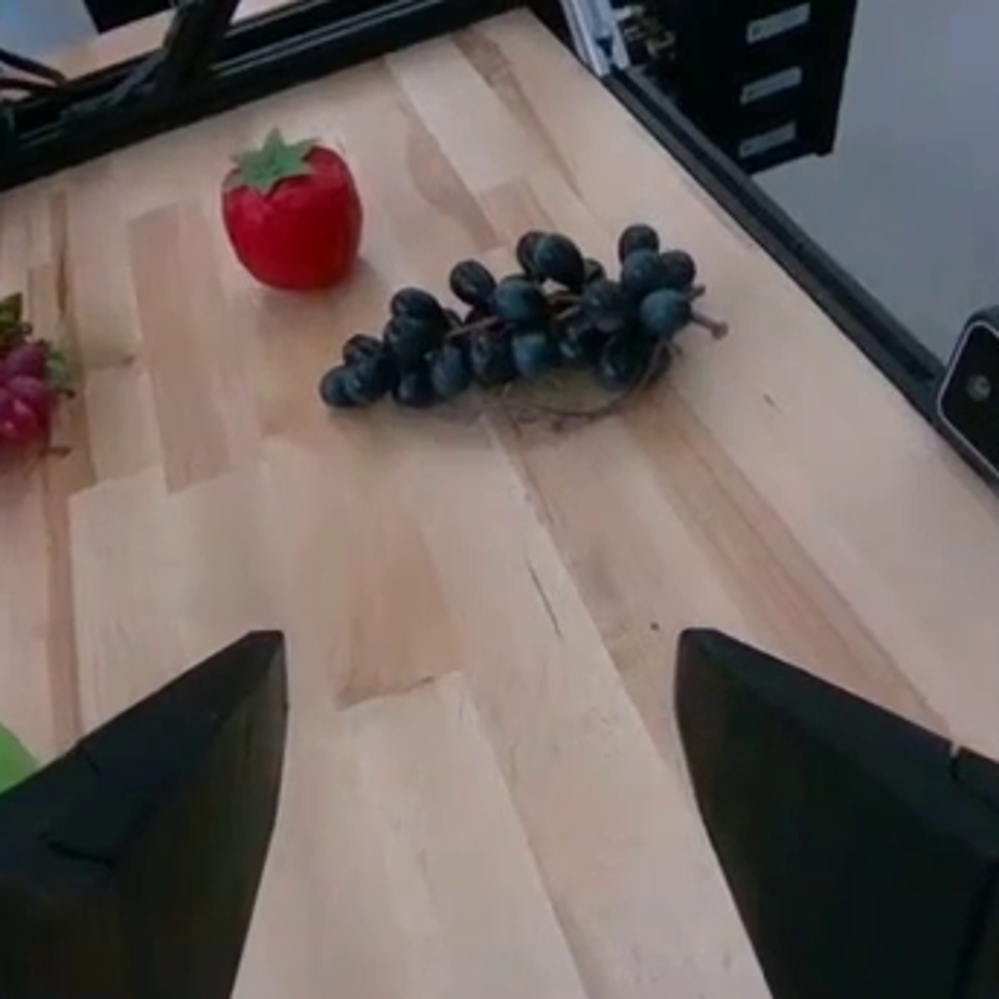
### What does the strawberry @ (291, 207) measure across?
about 65mm

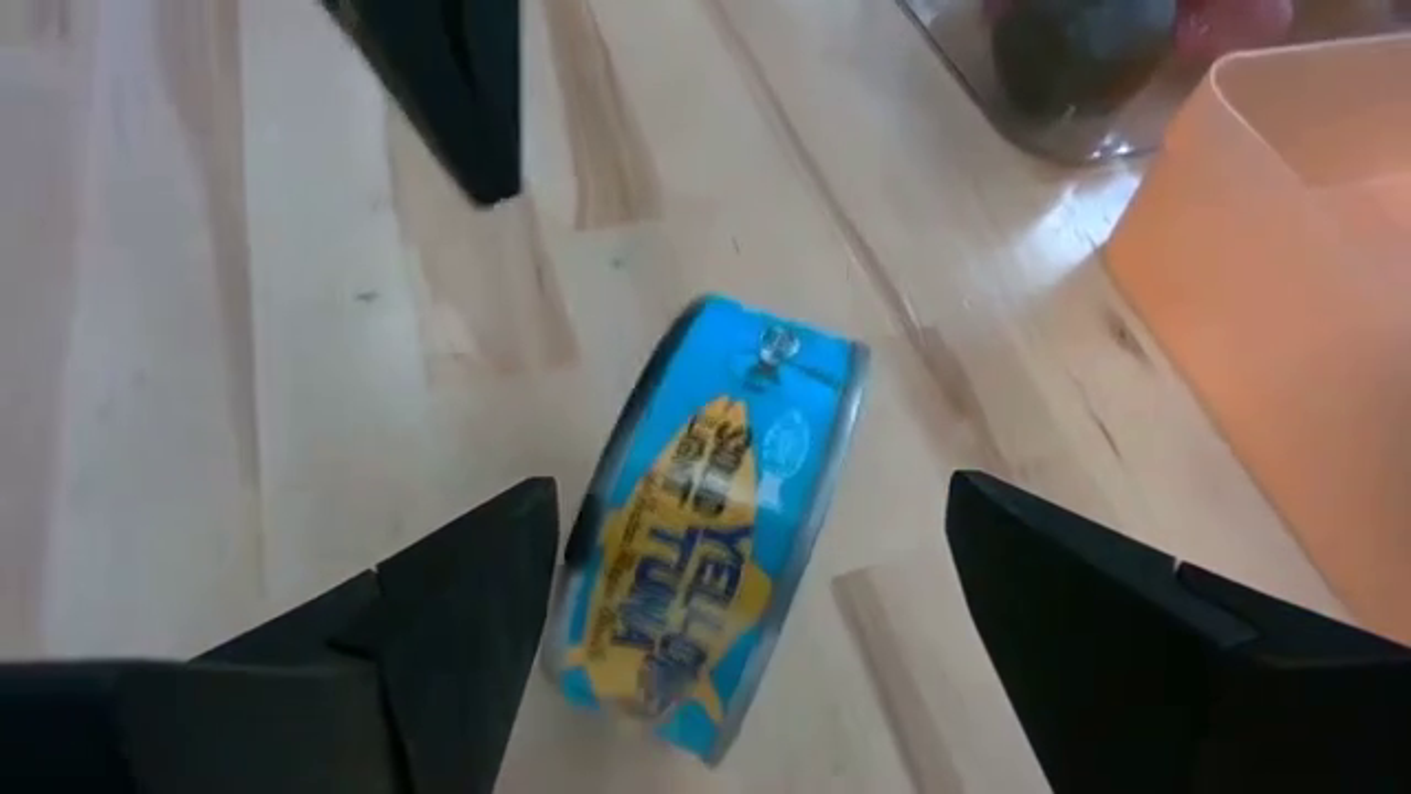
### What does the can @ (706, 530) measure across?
about 33mm

